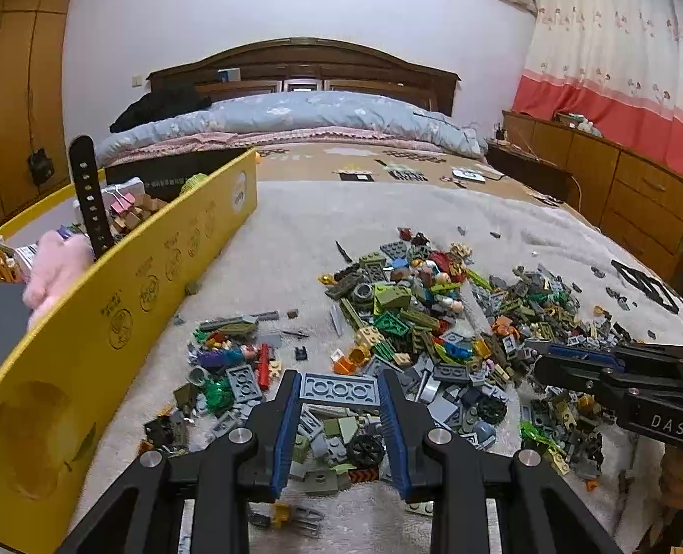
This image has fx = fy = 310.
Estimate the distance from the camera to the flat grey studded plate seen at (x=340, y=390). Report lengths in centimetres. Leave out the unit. 11.5
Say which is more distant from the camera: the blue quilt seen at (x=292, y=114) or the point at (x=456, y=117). point at (x=456, y=117)
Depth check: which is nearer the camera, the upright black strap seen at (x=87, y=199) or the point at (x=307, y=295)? upright black strap seen at (x=87, y=199)
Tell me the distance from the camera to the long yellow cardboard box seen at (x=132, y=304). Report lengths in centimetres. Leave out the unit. 16.7
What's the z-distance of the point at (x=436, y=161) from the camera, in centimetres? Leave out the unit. 101.1
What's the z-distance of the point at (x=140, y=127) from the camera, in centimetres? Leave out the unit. 109.3
